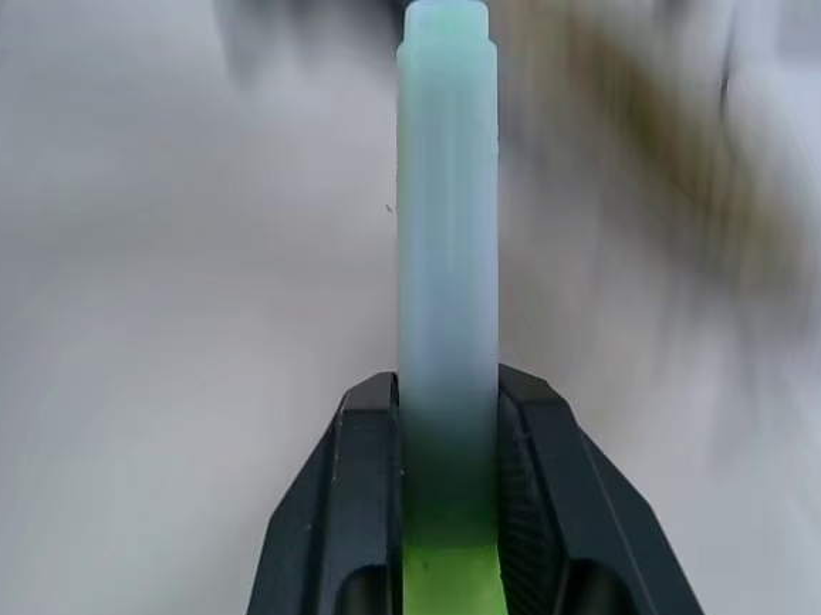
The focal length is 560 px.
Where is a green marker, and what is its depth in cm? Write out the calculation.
Location: (455, 611)
Edge pixels: (400, 341), (498, 340)
Apparent span = √((498 - 400)² + (341 - 340)²) = 98 px
Actual span ≈ 1.5 cm
Distance = focal length · actual span / apparent span = 560 · 1.5 / 98 = 8.6 cm
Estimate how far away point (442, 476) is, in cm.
7.9
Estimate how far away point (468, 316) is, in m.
0.082
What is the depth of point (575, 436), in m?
0.072
